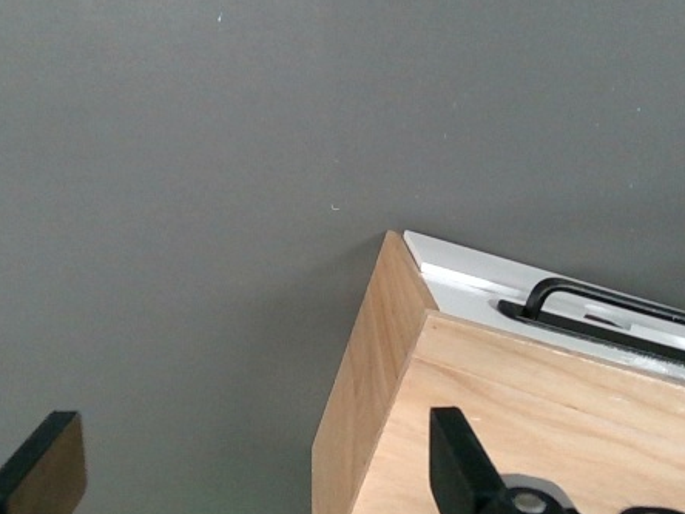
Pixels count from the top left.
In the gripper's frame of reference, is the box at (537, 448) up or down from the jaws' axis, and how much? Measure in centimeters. You'd move 11.1 centimeters down.
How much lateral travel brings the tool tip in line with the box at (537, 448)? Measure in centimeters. I'd say 17.3 centimeters right.
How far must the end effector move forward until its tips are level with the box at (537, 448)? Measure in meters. 0.229 meters from the fingertips.
